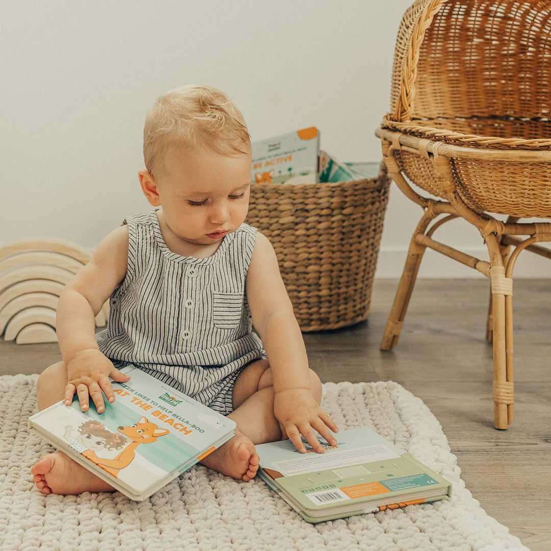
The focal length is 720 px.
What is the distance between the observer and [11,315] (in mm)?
1515

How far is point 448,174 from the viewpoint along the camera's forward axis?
44.6 inches

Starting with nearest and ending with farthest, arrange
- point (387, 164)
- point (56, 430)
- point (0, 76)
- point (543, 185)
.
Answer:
point (56, 430), point (543, 185), point (387, 164), point (0, 76)

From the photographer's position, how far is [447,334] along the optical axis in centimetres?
157

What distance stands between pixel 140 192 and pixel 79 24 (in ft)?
1.44

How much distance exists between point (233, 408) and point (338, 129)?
3.44 ft

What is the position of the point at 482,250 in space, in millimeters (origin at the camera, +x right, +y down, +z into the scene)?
(575, -69, 1999)

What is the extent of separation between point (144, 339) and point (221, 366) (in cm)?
12

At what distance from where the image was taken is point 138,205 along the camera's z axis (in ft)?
6.27

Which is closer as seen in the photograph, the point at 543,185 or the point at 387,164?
the point at 543,185

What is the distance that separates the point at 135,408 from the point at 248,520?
214mm

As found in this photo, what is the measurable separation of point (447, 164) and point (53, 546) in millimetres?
770

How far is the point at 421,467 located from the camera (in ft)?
3.05

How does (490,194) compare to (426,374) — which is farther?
(426,374)

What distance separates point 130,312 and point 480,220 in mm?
583

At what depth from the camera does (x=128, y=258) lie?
1.07 metres

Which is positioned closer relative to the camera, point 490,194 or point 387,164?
point 490,194

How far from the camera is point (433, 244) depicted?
136cm

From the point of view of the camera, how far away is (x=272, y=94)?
188 cm

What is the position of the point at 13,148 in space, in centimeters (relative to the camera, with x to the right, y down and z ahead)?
(-67, -33, 185)

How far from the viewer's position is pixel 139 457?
0.86 metres

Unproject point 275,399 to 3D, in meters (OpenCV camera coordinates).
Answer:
(0.00, 0.17, 1.00)

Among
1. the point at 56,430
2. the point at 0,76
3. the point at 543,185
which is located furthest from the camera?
the point at 0,76
